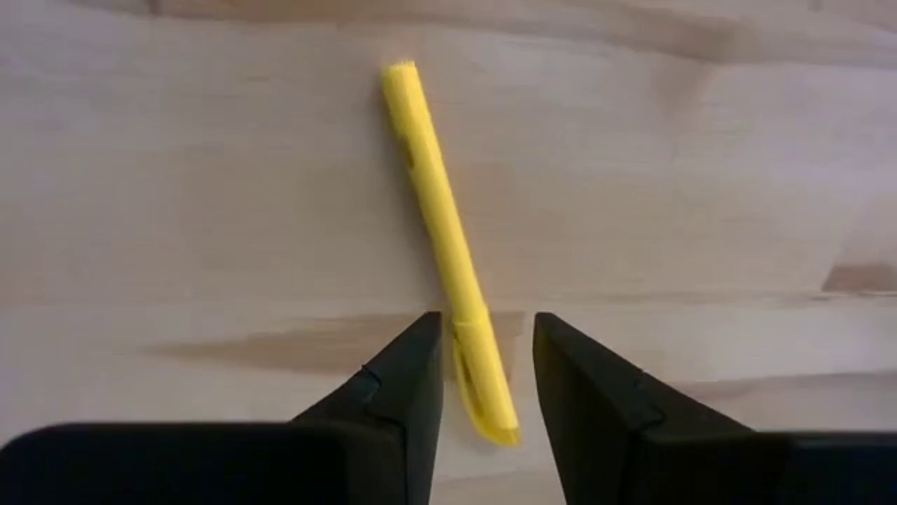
wrist cam says up or down from the tool axis for the single yellow highlighter marker at <444, 246>? Answer in a sentence.
Answer: From the wrist cam's viewpoint, getting the tool on the single yellow highlighter marker at <444, 246> means going up.
Forward gap along the gripper's pointing direction between gripper tips and the single yellow highlighter marker at <444, 246>? Answer in a sentence.
Answer: The forward offset of the single yellow highlighter marker at <444, 246> from the gripper's fingertips along the gripper's pointing direction is 36 millimetres.
What left-right shift would put the TCP in line with the single yellow highlighter marker at <444, 246>? Answer in a sentence.
Answer: The side-to-side move that centers the gripper on the single yellow highlighter marker at <444, 246> is 12 millimetres to the left.
